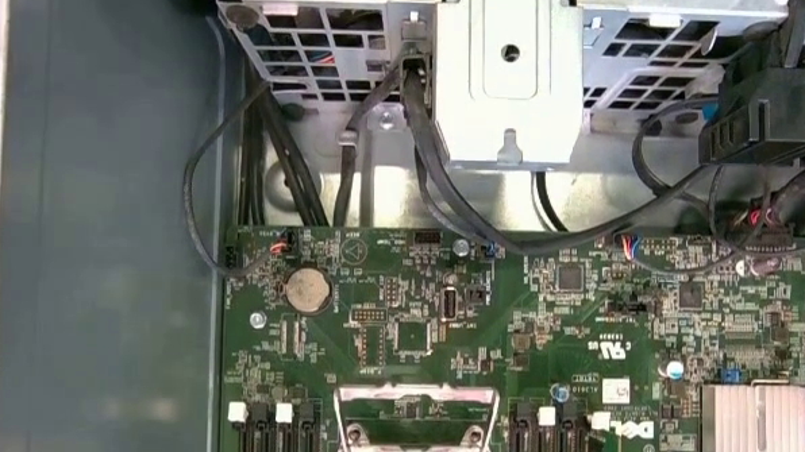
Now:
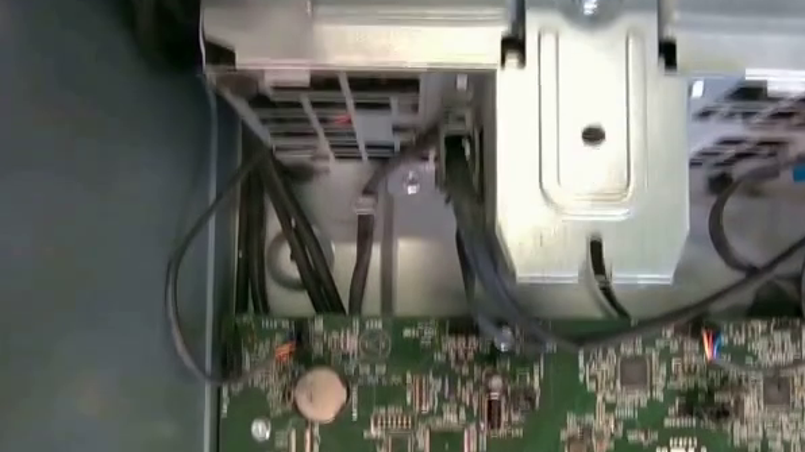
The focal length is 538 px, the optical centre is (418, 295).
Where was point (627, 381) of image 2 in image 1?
[564, 284]
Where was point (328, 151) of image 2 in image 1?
[316, 90]
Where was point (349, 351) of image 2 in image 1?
[332, 256]
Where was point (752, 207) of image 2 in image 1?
[676, 145]
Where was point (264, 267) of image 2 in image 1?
[262, 191]
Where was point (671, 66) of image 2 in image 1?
[573, 2]
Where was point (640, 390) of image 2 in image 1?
[576, 292]
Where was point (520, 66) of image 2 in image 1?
[456, 1]
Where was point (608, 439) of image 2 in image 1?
[548, 332]
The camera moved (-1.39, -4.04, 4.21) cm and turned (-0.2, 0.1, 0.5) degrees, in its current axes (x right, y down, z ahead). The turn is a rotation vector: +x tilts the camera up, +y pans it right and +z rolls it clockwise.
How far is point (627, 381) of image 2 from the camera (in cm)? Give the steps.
In image 1: (564, 284)
Lens distortion: small
With the camera's turn undone = (564, 284) rotated by (0.2, -0.1, -0.5) degrees = (563, 281)
Disparity in y = 281 - 381 = -100 px
Pixels from centre = 281 - 295 = -14 px
Depth = (focal length * move down - pixels from centre * move ahead) / disparity = (538 * (-4.04) - (-14) * 4.21) / (-100) = (-2173.52 - (-58.94)) / (-100) = -2114.58 / (-100) = 21.1 cm
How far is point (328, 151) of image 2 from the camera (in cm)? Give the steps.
In image 1: (316, 90)
Lens distortion: small
With the camera's turn undone = (316, 90) rotated by (0.2, -0.1, -0.5) degrees = (313, 89)
Disparity in y = 89 - 151 = -62 px
Pixels from centre = 89 - 295 = -206 px
Depth = (focal length * move down - pixels from centre * move ahead) / disparity = (538 * (-4.04) - (-206) * 4.21) / (-62) = (-2173.52 - (-867.26)) / (-62) = -1306.26 / (-62) = 21.1 cm
